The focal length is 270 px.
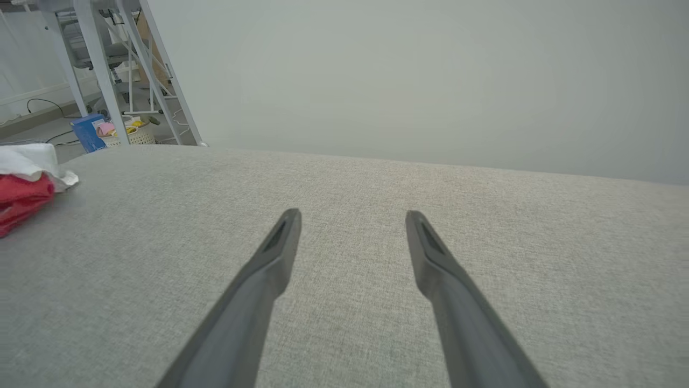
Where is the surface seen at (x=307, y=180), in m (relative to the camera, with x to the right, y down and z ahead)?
(-0.042, -0.014, 0.303)

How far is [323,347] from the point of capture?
0.484ft

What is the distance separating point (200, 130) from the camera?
2.462ft

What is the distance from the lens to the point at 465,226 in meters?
0.221

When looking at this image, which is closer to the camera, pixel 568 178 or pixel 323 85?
pixel 568 178

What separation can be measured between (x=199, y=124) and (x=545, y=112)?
797mm

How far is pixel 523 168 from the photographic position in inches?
19.14

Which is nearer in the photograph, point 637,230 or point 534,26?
point 637,230

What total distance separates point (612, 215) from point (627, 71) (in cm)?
29.0

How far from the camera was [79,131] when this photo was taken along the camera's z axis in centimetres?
133.2

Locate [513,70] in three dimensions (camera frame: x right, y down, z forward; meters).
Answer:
(0.265, -0.192, 0.408)

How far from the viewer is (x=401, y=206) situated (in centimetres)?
25.0

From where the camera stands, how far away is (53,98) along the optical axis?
216.1 cm

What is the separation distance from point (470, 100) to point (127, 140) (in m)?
1.267

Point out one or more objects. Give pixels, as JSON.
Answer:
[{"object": "garment", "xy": [24, 189]}]

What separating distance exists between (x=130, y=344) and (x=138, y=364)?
0.053ft

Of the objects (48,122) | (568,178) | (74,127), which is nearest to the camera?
(568,178)

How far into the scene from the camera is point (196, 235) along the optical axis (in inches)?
9.14
